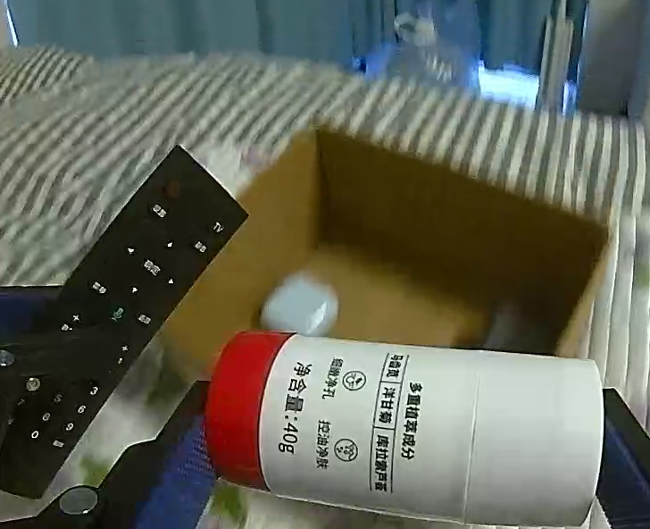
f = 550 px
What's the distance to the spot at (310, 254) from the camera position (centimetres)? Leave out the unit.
45.0
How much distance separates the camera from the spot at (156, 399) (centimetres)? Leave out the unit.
38.1
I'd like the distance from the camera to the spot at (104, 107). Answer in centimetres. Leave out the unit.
57.2
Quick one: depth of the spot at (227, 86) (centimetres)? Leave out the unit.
63.2
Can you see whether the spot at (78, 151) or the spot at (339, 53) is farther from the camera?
spot at (339, 53)
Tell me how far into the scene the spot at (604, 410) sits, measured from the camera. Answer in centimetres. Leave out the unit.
9.2
